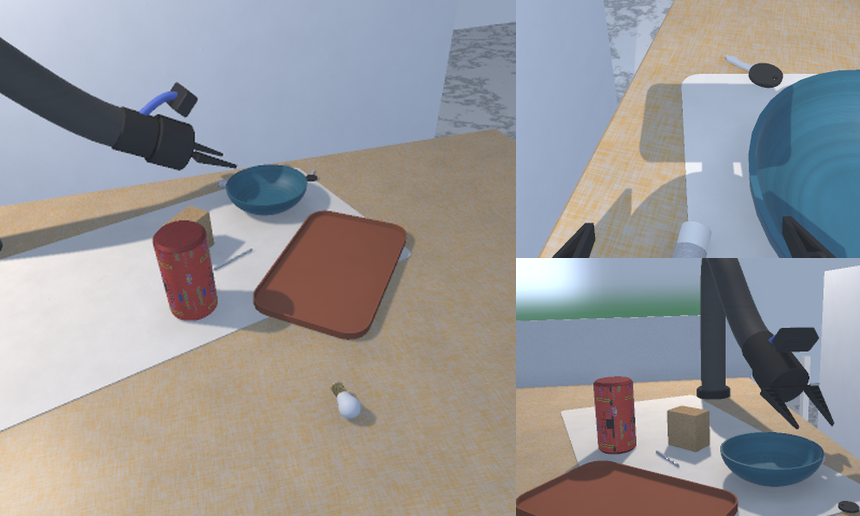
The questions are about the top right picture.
- Work out how far the key @ column 759, row 72 is from the camera's viewpoint. A rough figure will do.
- 10 inches
- need distance the key @ column 759, row 72 to the surface at column 525, row 27
A rough figure will do.
- 16 inches
- please estimate depth for the surface at column 852, row 101
A rough figure will do.
- 8 inches
- farther from camera: the surface at column 689, row 91 than the surface at column 516, row 31? (Y/N)
- N
